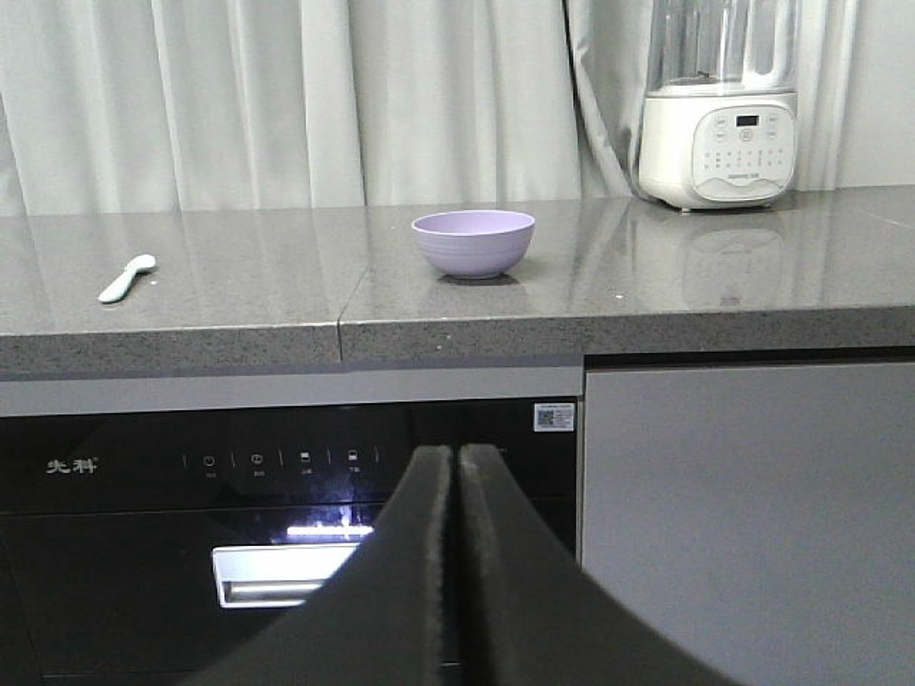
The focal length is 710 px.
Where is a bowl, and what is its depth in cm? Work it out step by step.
Position in the image: (472, 243)
Edge pixels: (418, 244), (528, 244)
Size in pixels = 528 - 418 = 110 px
Actual size ~ 11.5 cm
Depth = focal length * actual size / size in pixels = 710 * 11.5 / 110 = 74.2 cm
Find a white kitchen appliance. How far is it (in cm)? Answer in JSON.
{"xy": [719, 129], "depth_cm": 100.3}
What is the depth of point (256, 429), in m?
0.701
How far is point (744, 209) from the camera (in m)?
1.086
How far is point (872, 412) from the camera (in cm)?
67.8
